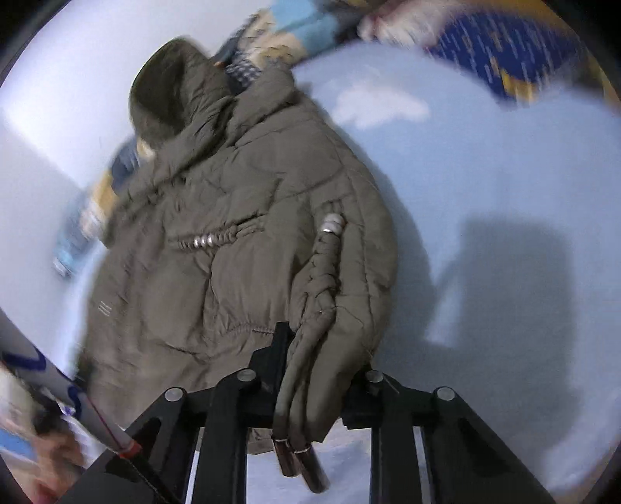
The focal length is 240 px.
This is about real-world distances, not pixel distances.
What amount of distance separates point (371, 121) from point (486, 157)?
0.434 ft

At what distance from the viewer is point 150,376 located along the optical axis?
0.523 ft

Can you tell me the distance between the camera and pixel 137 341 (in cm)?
18.5

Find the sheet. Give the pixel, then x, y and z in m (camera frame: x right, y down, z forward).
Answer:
(503, 186), at (0.149, -0.061, 0.125)

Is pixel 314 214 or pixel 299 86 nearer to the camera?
pixel 314 214

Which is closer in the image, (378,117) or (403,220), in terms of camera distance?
(403,220)

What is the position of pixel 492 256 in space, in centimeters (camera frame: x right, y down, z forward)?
(11.5, -0.7, 11.4)

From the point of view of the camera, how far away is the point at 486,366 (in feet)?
0.301

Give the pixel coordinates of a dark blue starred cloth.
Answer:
[516,57]

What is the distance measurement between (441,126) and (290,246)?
0.635 ft

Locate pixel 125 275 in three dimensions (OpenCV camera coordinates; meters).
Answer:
(-0.243, 0.010, 0.254)

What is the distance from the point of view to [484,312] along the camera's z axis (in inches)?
4.12

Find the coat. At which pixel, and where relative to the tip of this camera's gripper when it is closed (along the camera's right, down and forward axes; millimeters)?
[233,248], offset (-56, -51, 44)

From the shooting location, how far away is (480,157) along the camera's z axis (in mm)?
144

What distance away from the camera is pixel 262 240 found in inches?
6.22

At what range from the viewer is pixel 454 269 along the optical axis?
0.405 ft

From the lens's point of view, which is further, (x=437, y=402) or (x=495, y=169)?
(x=495, y=169)

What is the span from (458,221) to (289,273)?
11.7cm

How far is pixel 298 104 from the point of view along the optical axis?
0.250 metres

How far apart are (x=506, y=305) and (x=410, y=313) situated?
61mm
